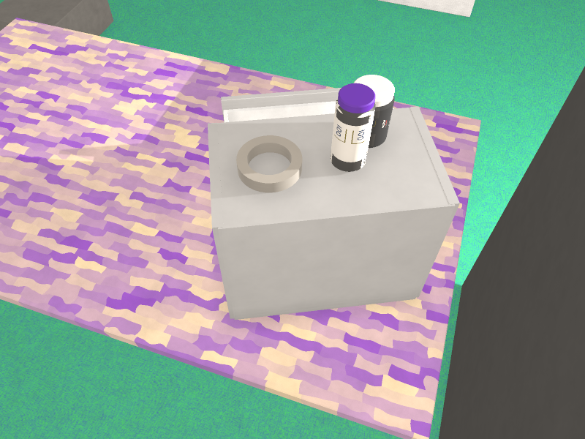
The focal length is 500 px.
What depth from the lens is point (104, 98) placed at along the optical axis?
1471mm

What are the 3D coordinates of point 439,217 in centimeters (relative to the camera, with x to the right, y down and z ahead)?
(24.9, -0.3, 84.8)

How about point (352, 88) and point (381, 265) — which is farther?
point (381, 265)

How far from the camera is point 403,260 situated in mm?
947

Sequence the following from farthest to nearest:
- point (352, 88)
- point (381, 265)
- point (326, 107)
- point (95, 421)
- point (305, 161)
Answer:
point (95, 421) → point (326, 107) → point (381, 265) → point (305, 161) → point (352, 88)

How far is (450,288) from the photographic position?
3.609ft

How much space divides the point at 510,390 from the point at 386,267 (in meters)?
0.449

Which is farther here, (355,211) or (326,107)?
(326,107)

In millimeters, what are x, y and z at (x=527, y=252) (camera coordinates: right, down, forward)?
(598, 85, 1278)

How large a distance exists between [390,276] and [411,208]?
8.29 inches

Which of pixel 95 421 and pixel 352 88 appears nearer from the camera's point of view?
pixel 352 88

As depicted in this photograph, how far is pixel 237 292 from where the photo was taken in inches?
37.78

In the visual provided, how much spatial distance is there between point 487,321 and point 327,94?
2.908 ft

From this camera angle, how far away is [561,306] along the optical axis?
95.6 cm

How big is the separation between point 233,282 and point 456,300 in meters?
1.381

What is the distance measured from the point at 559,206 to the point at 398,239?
0.482m

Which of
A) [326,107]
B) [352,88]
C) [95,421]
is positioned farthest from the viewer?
[95,421]

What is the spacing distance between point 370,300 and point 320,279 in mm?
157

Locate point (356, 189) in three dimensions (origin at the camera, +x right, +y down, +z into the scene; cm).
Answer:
(10.8, -5.0, 84.5)

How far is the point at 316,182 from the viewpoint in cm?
85.4

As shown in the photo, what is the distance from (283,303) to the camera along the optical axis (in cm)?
102.0

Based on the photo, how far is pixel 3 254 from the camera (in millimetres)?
1142

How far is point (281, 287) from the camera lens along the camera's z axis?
3.177ft
